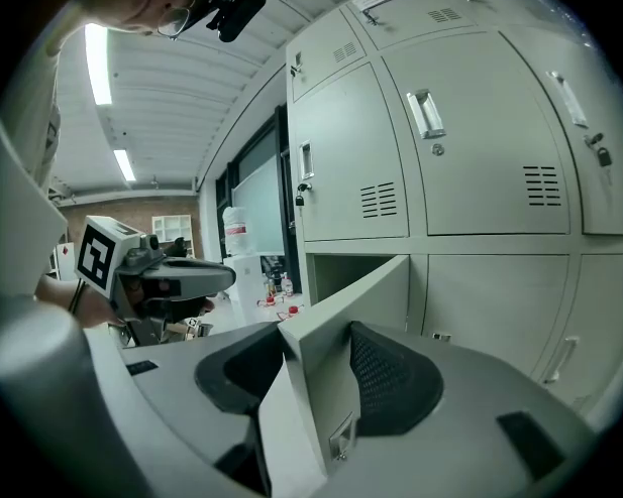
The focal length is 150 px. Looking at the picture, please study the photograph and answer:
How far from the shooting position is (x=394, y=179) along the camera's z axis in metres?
0.24

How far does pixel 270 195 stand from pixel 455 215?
192.6 centimetres

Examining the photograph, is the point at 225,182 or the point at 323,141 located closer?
the point at 323,141

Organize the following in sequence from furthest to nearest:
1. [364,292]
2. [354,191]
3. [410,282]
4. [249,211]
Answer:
[249,211]
[354,191]
[410,282]
[364,292]

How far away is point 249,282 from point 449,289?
1.47 meters

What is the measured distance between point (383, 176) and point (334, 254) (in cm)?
19.9

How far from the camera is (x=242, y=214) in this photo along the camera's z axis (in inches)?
54.56

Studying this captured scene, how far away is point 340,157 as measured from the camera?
311 millimetres

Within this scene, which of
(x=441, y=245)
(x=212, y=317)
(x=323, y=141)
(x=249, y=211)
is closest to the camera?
(x=441, y=245)

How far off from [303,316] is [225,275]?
0.401 ft

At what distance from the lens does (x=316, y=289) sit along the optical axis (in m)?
0.45

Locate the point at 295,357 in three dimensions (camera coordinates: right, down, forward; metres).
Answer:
(-0.010, 0.064, 0.079)

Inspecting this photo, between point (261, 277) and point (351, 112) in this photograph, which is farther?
point (261, 277)

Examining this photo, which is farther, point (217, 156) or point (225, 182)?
point (225, 182)

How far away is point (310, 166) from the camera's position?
0.37 metres

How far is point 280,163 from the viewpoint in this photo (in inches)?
58.25

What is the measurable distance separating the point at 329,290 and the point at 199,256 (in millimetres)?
4484

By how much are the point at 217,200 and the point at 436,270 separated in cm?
418.5

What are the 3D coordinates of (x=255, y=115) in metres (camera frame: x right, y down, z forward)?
(-0.724, -1.731, 1.551)

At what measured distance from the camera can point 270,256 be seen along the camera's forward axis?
2105mm

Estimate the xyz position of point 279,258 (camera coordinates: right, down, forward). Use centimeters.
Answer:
(-42.8, 12.7, 200.1)

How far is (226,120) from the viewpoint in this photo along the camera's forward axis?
67.73 inches

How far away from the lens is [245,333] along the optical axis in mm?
76
